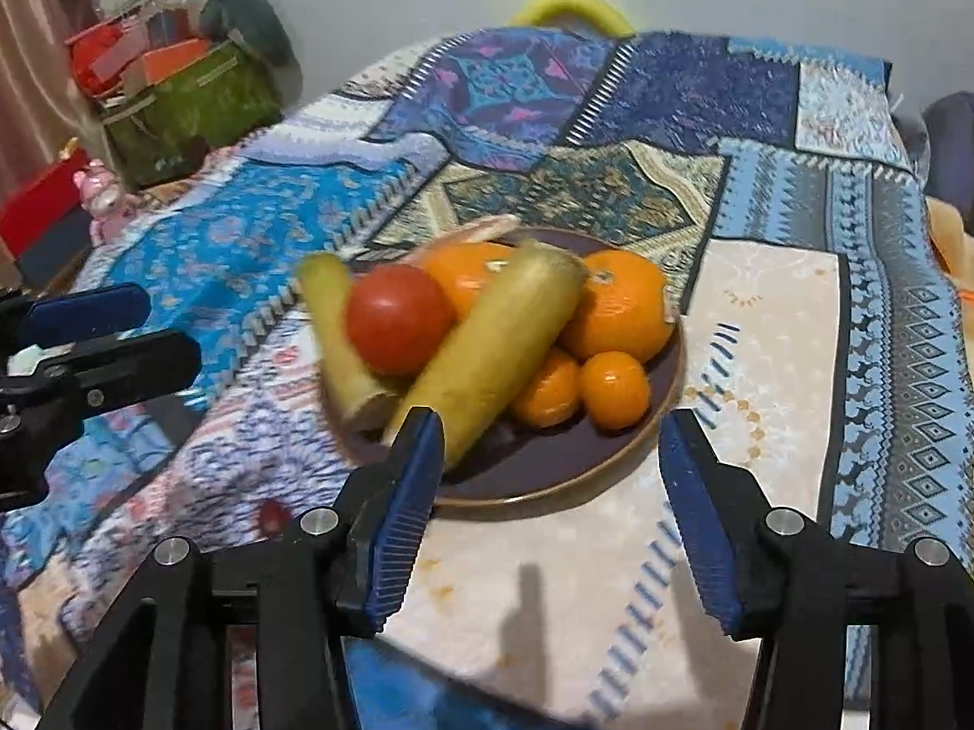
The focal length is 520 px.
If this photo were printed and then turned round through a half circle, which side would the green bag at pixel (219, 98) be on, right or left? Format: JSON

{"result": "right"}

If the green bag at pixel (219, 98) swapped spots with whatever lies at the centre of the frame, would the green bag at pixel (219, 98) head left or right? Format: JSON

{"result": "right"}

